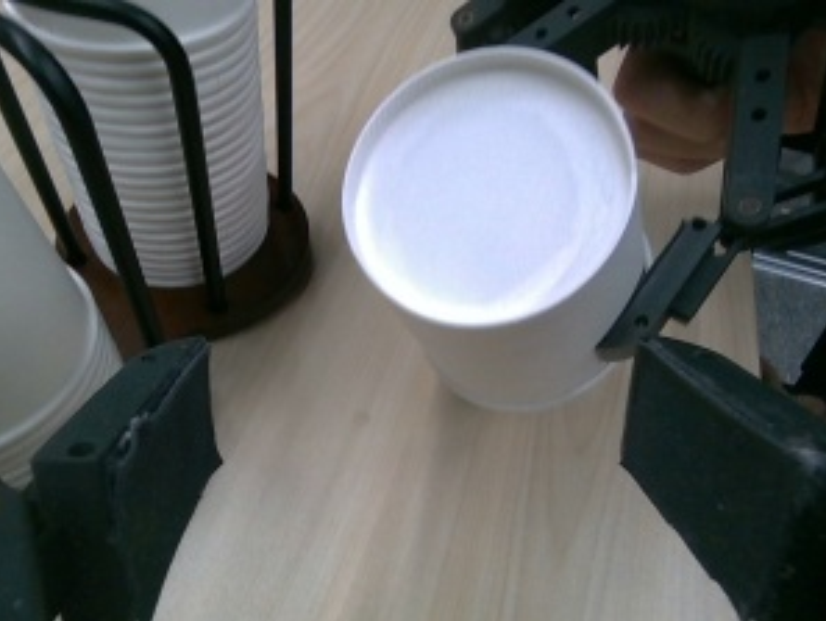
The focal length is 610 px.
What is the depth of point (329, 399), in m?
0.230
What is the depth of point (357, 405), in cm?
23.0
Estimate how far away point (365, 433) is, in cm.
22.3
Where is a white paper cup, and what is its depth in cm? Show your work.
Pixel: (493, 229)
Edges: (399, 305), (629, 138)
Apparent size = sqrt((629 - 399)^2 + (305 - 138)^2) = 284 px
True size ≈ 4.9 cm
Distance = focal length * true size / apparent size = 610 * 4.9 / 284 = 10.5 cm
